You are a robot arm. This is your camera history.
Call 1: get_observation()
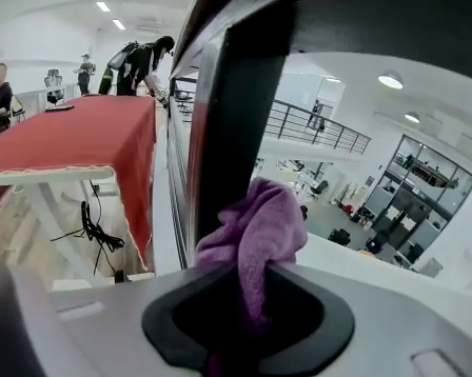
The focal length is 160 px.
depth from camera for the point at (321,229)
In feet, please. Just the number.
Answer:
17.4
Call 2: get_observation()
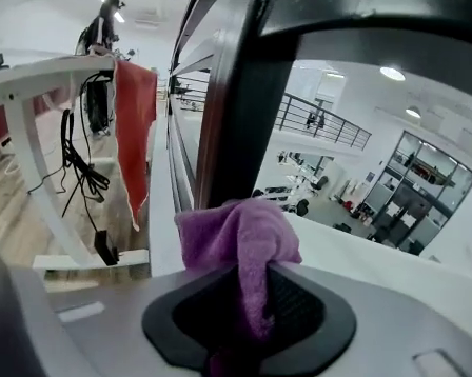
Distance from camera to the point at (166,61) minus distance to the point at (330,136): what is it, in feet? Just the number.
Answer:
2.4
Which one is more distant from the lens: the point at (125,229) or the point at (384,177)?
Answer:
point at (384,177)
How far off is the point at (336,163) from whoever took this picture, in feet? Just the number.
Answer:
21.8
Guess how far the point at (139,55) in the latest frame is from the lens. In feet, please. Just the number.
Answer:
15.4
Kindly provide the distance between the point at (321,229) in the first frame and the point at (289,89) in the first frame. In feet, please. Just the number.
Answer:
18.2
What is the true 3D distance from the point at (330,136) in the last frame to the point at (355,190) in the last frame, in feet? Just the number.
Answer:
11.1
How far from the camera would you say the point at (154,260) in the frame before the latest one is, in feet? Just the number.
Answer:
2.5
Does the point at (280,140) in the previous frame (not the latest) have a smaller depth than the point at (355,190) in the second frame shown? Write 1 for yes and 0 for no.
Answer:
1
